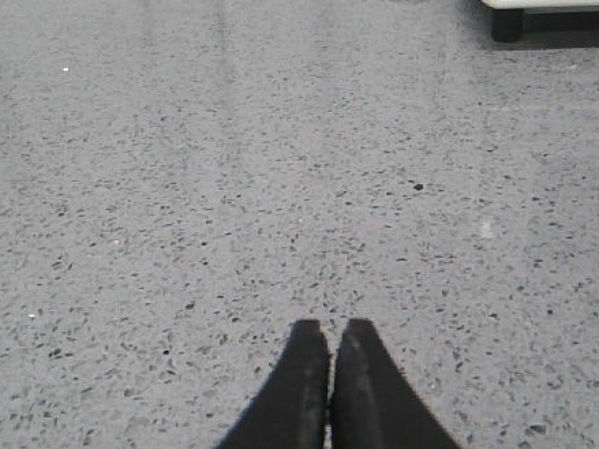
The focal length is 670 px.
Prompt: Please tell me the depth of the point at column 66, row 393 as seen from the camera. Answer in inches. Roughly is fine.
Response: I'd estimate 8in.

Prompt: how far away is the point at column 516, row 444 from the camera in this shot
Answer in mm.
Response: The camera is 169mm from the point at column 516, row 444.

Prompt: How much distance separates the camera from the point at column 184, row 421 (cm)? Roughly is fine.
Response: It's about 19cm away.

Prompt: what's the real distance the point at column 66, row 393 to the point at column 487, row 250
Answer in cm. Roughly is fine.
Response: It's about 14cm.

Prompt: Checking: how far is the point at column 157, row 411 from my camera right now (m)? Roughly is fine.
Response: Around 0.19m.

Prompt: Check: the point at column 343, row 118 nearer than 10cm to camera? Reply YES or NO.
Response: NO

